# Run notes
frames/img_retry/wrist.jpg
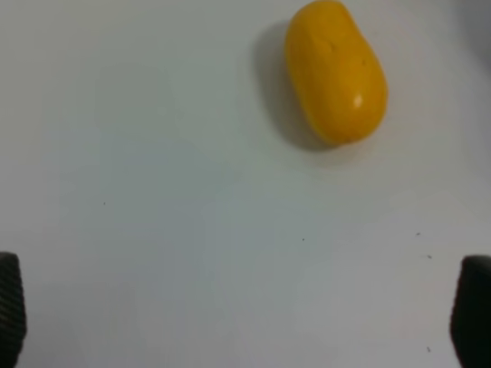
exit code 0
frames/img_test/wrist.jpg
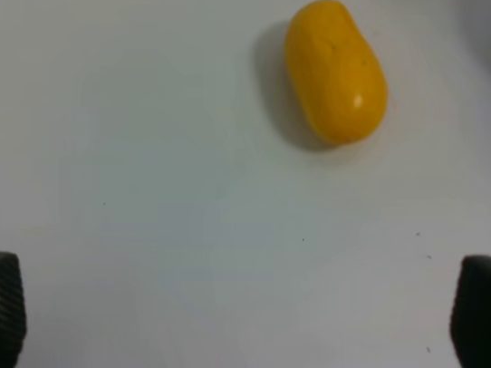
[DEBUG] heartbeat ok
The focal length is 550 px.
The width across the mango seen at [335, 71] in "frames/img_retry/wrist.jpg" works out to 5.9 cm.
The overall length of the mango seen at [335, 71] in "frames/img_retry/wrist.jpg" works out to 10.3 cm.
